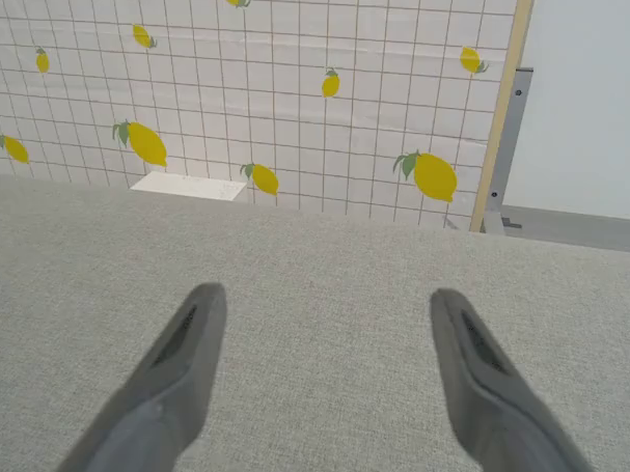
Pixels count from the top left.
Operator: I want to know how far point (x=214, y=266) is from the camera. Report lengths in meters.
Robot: 0.391
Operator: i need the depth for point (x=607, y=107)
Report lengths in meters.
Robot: 1.006
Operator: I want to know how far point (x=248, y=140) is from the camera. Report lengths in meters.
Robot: 1.011
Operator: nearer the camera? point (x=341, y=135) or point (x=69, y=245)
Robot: point (x=69, y=245)
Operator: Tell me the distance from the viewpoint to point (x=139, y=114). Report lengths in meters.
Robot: 1.038
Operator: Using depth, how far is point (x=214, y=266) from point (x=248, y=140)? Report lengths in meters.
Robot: 0.657
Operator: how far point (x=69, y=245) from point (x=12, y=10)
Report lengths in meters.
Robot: 0.815
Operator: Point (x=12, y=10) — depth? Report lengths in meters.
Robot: 0.981
